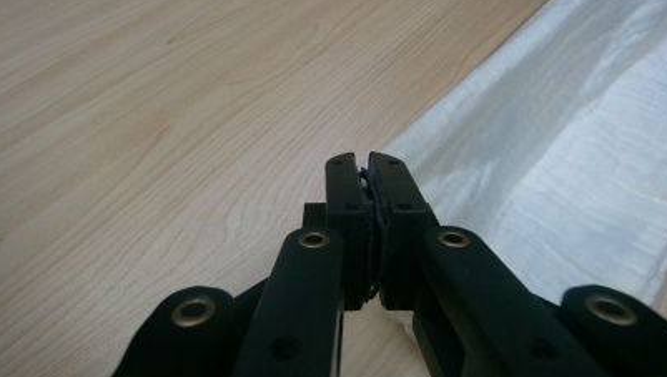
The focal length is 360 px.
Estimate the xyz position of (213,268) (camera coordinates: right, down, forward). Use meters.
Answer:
(-0.056, 0.037, 0.169)

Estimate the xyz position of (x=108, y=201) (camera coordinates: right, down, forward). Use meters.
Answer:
(-0.117, 0.007, 0.188)

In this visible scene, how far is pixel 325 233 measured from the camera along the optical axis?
78 mm

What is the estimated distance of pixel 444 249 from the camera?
0.233 ft

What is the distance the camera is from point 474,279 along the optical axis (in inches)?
2.46

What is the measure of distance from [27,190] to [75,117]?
0.051 m

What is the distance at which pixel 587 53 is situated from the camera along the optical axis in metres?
0.222

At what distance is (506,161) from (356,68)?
10.6 centimetres

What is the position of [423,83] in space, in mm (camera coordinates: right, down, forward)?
(55, -64, 221)

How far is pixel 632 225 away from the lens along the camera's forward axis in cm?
16.8

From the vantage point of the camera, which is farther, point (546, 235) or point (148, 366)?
point (546, 235)

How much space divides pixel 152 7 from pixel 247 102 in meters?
0.125

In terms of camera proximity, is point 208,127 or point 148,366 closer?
point 148,366

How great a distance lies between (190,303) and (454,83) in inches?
8.03

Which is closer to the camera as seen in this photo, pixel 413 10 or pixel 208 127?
pixel 208 127

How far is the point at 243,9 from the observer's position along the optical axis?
0.859ft

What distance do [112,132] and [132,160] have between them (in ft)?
0.087

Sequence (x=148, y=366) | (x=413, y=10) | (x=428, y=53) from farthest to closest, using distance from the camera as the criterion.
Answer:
(x=413, y=10)
(x=428, y=53)
(x=148, y=366)

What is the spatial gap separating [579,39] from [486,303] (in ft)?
0.799

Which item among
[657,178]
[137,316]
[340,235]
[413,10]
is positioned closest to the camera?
[340,235]

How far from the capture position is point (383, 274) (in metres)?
0.084

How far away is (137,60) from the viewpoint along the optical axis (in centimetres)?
23.9

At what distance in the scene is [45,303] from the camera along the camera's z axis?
164mm
